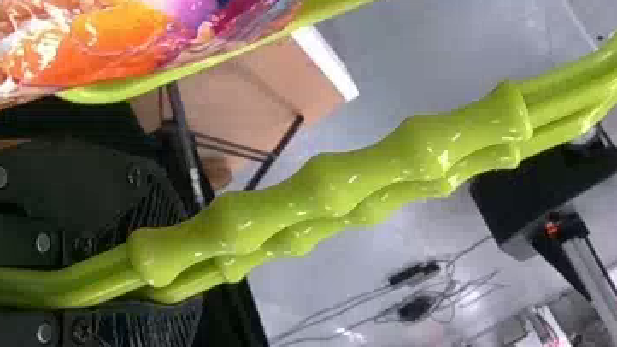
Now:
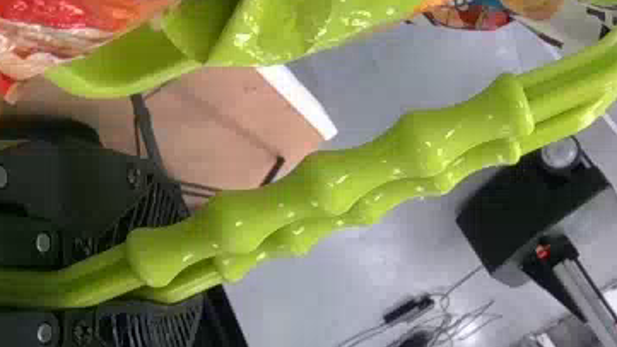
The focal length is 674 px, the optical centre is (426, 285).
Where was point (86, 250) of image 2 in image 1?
on the gripper
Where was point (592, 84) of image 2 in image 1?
moved
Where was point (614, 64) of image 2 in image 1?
moved
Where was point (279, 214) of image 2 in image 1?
moved
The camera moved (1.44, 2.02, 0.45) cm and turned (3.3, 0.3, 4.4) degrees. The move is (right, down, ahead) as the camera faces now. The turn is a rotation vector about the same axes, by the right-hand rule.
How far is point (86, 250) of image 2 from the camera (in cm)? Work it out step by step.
Match in image 1: it moves with the camera, so can't triangulate
Depth by eye ≈ 14.9 cm
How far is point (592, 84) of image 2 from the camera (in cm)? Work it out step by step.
Match in image 1: it moved, so can't triangulate
Depth by eye ≈ 15.2 cm
